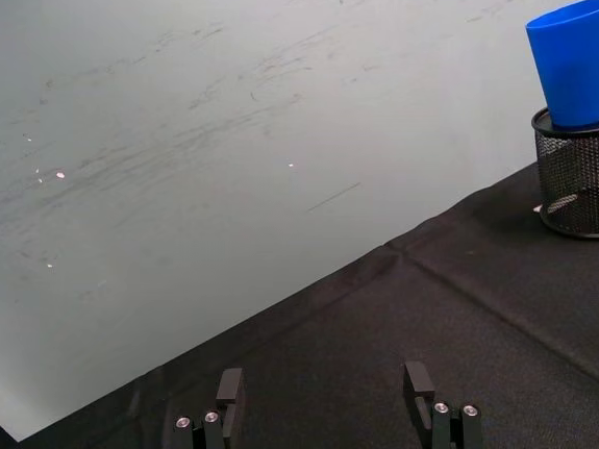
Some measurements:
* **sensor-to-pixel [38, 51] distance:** 54 centimeters
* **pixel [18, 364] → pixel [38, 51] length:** 47 centimeters
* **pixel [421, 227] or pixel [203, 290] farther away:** pixel [203, 290]
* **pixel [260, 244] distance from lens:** 72 centimeters
